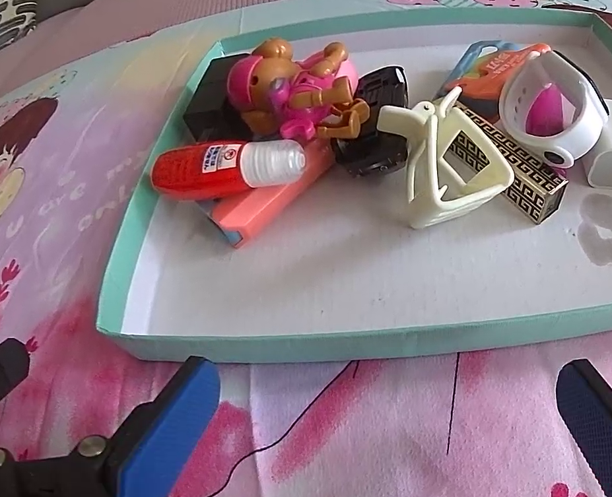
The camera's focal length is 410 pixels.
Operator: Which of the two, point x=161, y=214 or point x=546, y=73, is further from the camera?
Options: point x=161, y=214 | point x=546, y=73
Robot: point x=161, y=214
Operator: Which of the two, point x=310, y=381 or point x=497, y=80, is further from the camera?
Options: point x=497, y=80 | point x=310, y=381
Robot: point x=497, y=80
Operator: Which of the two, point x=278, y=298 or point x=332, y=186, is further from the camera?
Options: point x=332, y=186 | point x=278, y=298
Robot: point x=332, y=186
